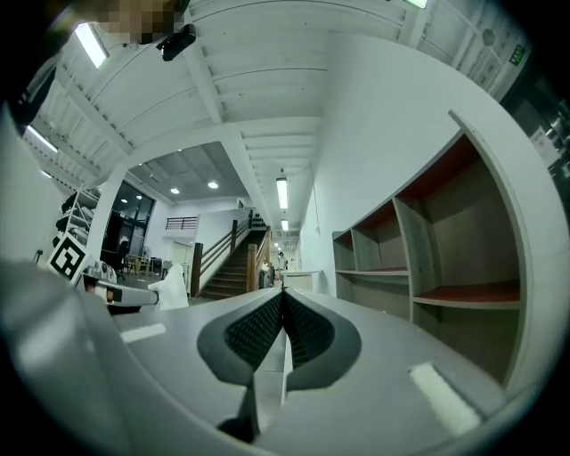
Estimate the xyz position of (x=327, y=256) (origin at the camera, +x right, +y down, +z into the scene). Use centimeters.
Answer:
(48.0, 37.2, 151.1)

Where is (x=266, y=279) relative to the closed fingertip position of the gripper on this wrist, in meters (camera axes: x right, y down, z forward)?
(-0.554, 1.511, 3.598)

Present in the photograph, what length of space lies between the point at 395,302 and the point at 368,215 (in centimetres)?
38.2

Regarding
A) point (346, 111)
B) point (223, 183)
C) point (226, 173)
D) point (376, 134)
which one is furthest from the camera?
point (223, 183)

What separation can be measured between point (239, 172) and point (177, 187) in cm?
638.0

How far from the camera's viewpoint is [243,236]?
5.57 meters

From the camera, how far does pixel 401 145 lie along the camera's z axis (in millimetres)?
378

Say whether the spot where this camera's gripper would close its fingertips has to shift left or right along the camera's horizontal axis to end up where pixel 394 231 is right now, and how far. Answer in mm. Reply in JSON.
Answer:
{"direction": "right", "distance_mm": 454}

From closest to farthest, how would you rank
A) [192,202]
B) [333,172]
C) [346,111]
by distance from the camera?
[346,111]
[333,172]
[192,202]

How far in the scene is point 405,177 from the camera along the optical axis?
38.9cm

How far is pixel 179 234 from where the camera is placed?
21.730 feet

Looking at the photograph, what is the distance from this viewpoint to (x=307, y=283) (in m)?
1.32

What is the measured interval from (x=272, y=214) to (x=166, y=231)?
7.29 meters

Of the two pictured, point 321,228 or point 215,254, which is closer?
point 321,228

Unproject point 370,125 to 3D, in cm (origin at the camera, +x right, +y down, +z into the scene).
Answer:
(44.3, -52.9, 54.5)

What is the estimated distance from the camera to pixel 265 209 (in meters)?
3.77

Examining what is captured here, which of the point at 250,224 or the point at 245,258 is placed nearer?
the point at 245,258

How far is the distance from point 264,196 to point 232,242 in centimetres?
227.5

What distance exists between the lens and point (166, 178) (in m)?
5.24

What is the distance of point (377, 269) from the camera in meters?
0.51

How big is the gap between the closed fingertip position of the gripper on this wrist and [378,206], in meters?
0.46

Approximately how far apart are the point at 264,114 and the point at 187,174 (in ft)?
19.16

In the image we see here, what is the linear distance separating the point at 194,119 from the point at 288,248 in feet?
18.36

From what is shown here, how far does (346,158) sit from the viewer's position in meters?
0.89

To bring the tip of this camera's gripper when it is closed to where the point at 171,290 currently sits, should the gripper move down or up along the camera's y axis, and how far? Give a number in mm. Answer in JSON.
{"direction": "down", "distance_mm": 51}

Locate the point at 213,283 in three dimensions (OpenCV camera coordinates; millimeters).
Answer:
(-1804, 1452, 2942)

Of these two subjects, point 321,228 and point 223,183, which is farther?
point 223,183
